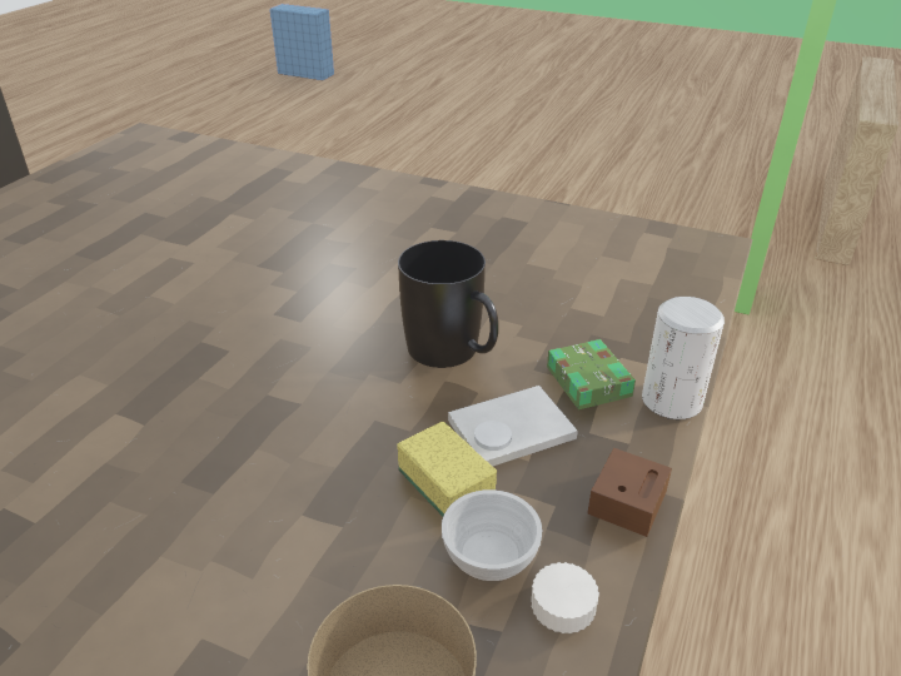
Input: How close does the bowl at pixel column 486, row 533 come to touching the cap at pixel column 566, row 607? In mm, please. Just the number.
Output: 10
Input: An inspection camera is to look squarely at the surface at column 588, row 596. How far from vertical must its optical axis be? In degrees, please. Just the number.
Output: 1
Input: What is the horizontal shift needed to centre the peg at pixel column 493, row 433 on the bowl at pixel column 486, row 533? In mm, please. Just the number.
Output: 144
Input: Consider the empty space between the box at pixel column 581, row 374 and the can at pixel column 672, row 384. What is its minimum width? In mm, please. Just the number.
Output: 10
